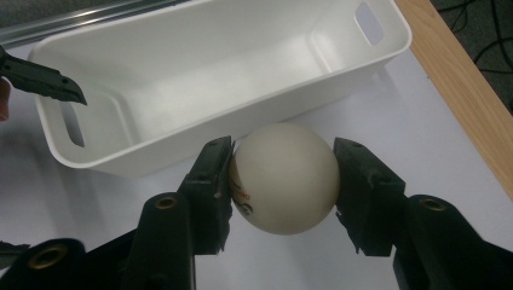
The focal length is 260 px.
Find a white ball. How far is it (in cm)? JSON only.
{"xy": [284, 178], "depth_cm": 8.2}
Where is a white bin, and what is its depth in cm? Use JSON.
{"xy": [182, 129], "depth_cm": 17.4}
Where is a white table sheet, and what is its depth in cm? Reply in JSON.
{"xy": [422, 121], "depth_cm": 30.5}
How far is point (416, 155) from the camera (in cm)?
29.3
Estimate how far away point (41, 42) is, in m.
0.179
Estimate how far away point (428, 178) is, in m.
0.288
